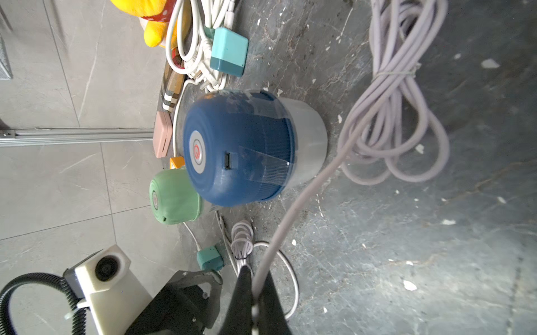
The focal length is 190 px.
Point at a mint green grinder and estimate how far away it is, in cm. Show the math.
Location: (174, 197)
Edges: (170, 169), (182, 222)
Size in pixels = √((182 - 170)² + (222 - 169)²) = 54 px
Physical size ≈ 7.9 cm
Depth = focal length × physical size / size in pixels = 190 × 7.9 / 54 = 27.8 cm
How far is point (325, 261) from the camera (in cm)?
20.0
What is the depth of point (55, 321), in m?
0.483
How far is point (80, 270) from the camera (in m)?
0.166
